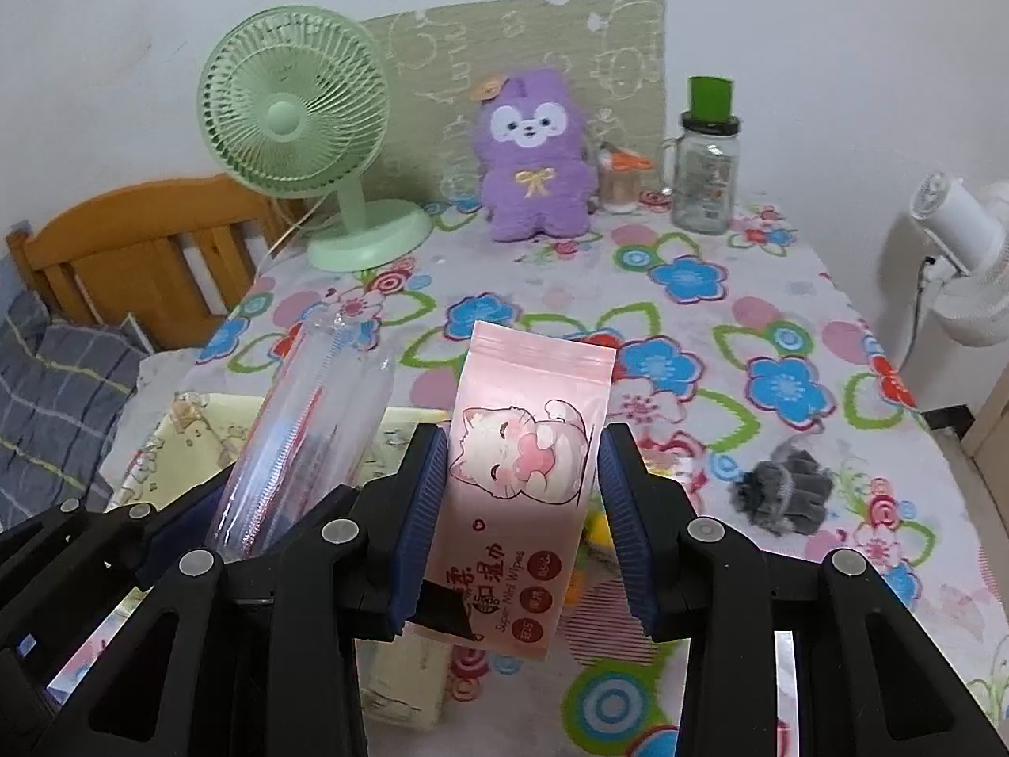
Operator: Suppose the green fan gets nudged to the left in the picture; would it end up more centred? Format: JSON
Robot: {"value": "no"}
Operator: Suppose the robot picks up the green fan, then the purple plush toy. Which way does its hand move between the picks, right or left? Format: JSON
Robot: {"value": "right"}
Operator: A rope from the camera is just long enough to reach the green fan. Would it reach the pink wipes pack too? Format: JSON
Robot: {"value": "yes"}
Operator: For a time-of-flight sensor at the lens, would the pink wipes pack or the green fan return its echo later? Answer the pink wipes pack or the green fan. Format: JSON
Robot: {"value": "the green fan"}
